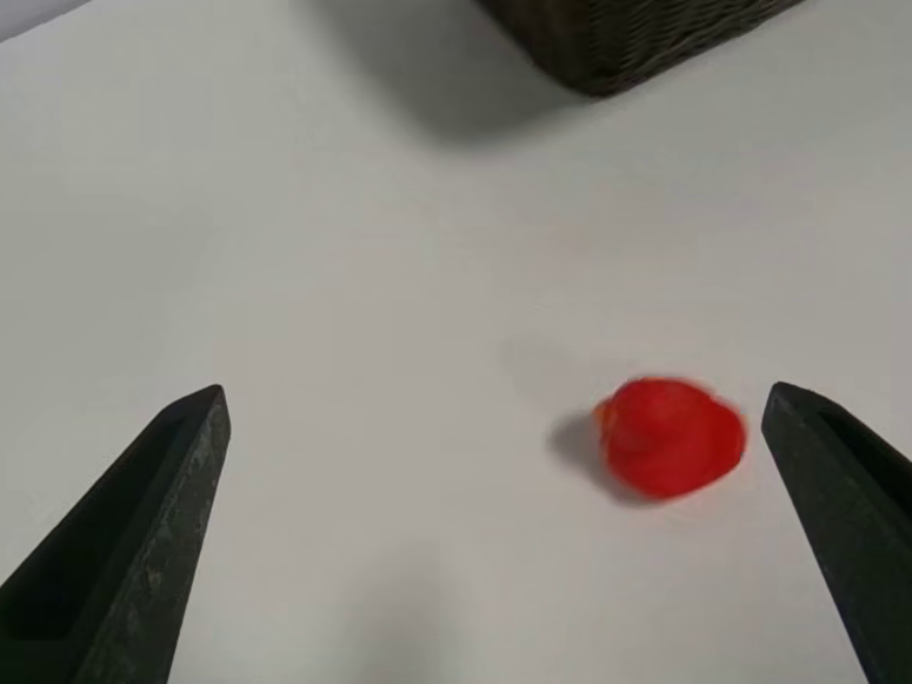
Input: Find the true width of the small red rubber duck. A rough figure will do.
Output: 50 mm.
